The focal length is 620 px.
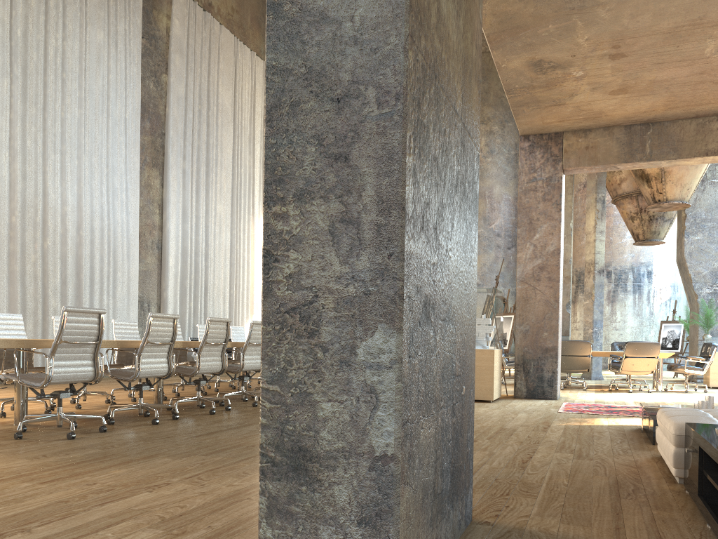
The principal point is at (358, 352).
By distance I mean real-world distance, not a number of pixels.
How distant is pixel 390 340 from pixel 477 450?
3038 mm

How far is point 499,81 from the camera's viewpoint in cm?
2285

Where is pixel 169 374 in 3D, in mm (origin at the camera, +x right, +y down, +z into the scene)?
(-1859, 211, 6041)

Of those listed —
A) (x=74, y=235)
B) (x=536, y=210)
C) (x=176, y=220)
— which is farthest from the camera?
(x=176, y=220)

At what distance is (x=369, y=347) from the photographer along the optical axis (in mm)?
1728

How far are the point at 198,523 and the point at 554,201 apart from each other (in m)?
7.73

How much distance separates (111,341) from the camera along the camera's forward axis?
5.43 metres

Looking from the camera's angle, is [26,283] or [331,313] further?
[26,283]

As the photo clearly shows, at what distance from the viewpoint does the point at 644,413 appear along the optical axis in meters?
5.80

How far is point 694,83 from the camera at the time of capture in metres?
7.16

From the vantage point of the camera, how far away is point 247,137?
655 inches

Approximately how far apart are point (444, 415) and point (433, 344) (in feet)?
1.02

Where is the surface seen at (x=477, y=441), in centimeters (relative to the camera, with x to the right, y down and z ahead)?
(96, 72, 497)

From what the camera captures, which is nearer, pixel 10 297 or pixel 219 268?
pixel 10 297

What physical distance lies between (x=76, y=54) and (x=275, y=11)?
11474 millimetres

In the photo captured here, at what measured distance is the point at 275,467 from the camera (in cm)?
184

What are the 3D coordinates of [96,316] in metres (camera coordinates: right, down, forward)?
(-2.13, -0.30, 5.01)

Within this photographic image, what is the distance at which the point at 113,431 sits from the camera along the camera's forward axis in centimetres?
519

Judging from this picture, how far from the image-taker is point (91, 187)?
11.6 m

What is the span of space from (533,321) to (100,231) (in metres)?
8.24

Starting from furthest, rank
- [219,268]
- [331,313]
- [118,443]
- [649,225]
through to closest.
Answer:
[649,225] > [219,268] > [118,443] > [331,313]

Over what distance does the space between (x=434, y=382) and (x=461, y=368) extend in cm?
43
